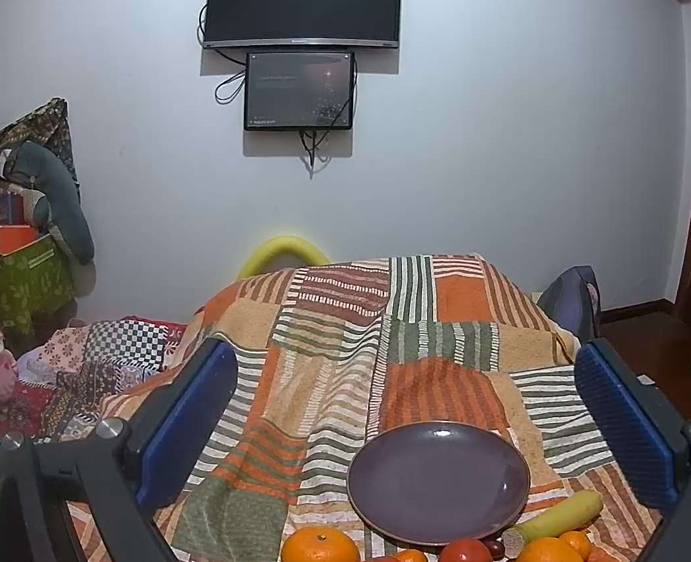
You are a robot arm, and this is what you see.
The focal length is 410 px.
Query: How far is the empty purple plate at <439, 484> from where the picture was taken (mm)?
Result: ~402 mm
Query: Please tell me whether the dark red fruit at <495, 547> or the cloth at <339, 327> is farther from the camera.
Result: the cloth
Query: i need the depth for the patterned bed at <94, 361>
Measure in mm.
Result: ~877 mm
Query: Need depth of the point at <385, 301> from the camera. Measure in mm.
Result: ~826 mm
Query: Can you tell me whether the point at <290, 408> or the point at <538, 4> is closer to the camera?
Result: the point at <290, 408>
Query: How far back from the lens is the point at <647, 12> (mm)?
Result: ~1301 mm
Query: how far away is the point at <239, 6> from the camera in this shot
Measure in mm.
Result: ~1183 mm
Query: Estimate, in the real 3D scene, the distance from the cloth at <339, 327> to the empty purple plate at <439, 484>. Measure in mm.
Result: ~374 mm
